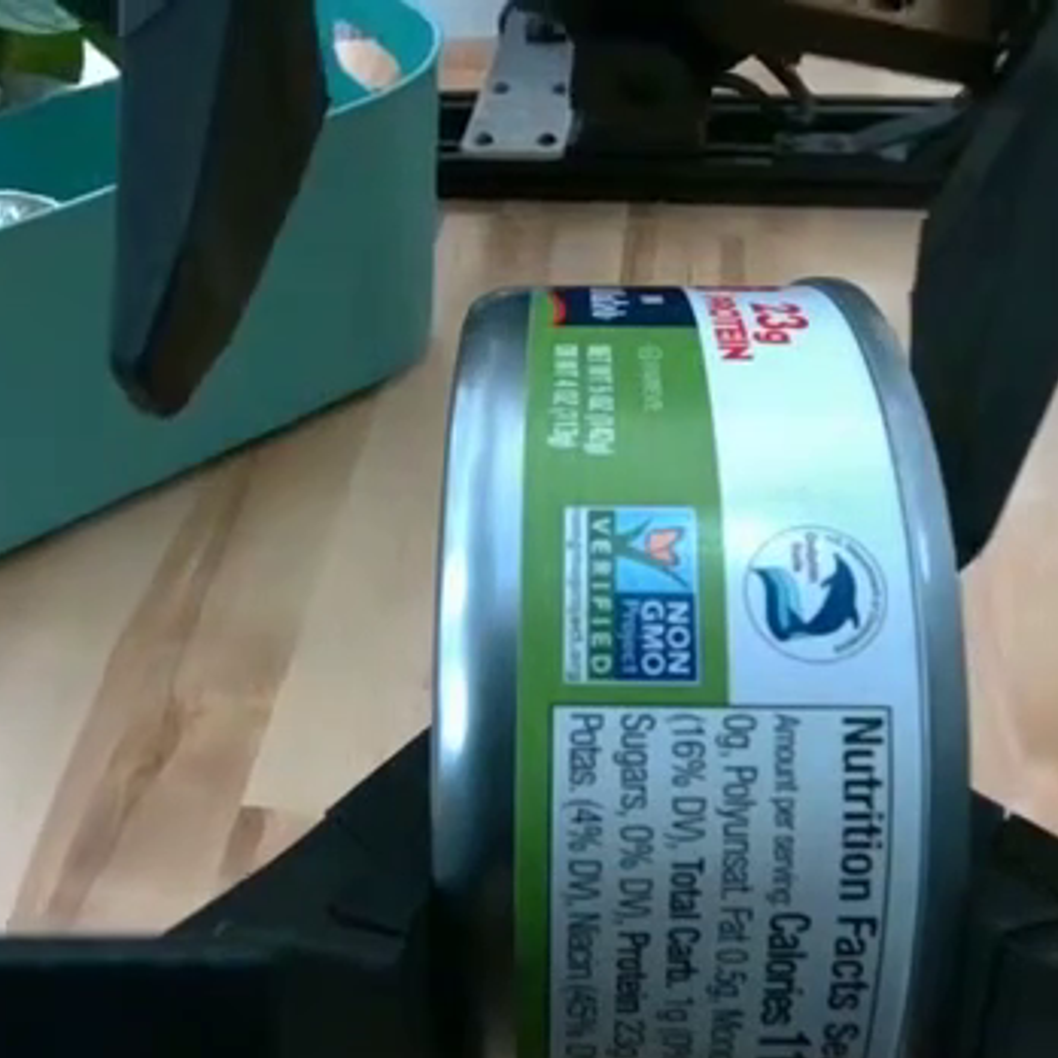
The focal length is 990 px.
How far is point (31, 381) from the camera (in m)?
0.287
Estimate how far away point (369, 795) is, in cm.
7.8
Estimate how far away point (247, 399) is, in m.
0.343
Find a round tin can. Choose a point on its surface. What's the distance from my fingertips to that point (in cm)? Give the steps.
Where the fingertips would meet: pixel (640, 729), depth ≈ 11.0 cm
Round tin can: pixel (700, 679), depth ≈ 6.1 cm
Forward = object depth - fingertip depth = 6.1 - 11.0 = -4.9 cm
Right of the fingertips ≈ -0.1 cm
Down from the fingertips ≈ -1.1 cm
Straight-line distance = √(forward² + right² + down²) = √((-4.9)² + (-0.1)² + (-1.1)²) = 5.0 cm
